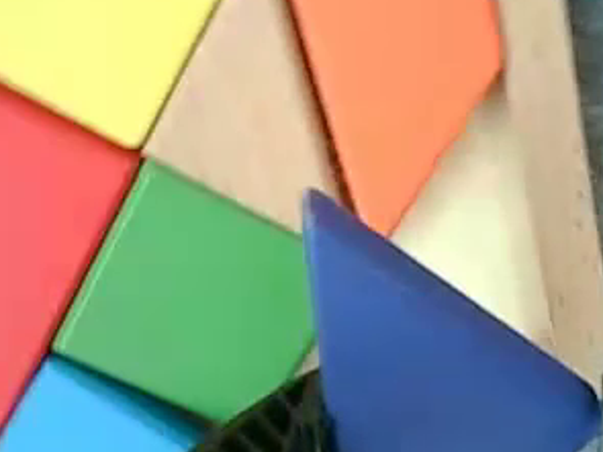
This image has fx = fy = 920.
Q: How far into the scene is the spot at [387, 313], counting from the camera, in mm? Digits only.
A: 108
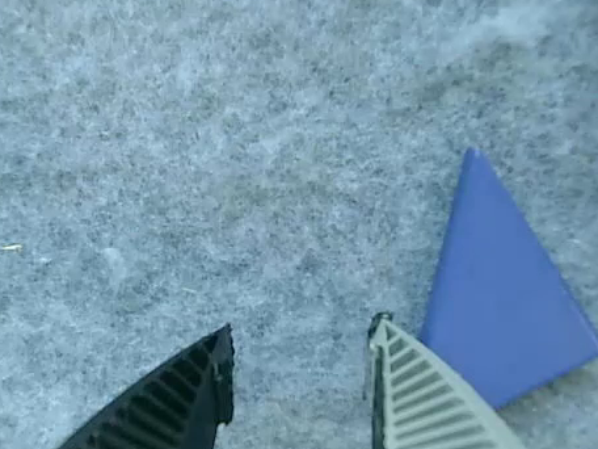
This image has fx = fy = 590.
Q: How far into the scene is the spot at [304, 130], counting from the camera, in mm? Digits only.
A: 126
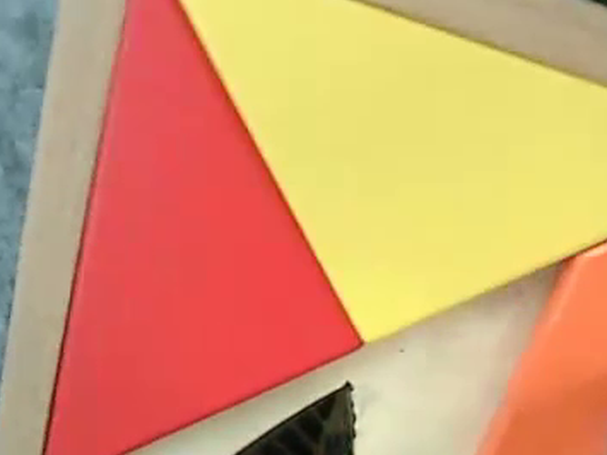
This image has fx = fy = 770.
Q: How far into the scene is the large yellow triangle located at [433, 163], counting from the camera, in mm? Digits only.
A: 115
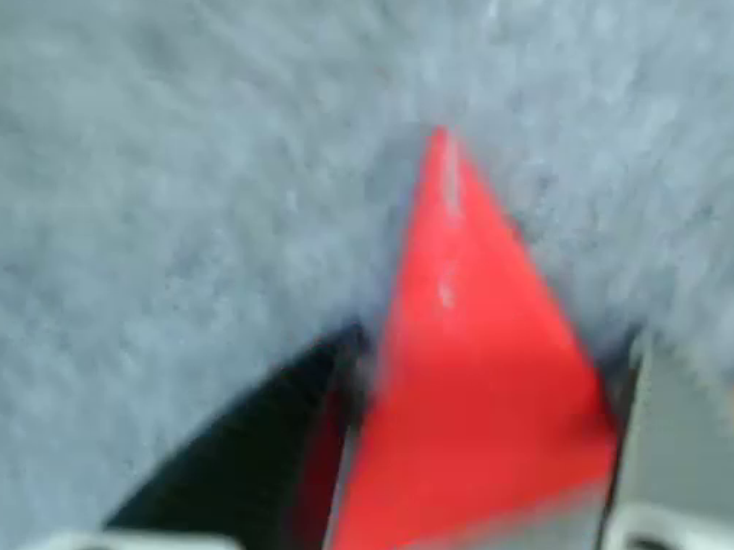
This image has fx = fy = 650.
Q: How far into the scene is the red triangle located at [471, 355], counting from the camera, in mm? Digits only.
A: 110
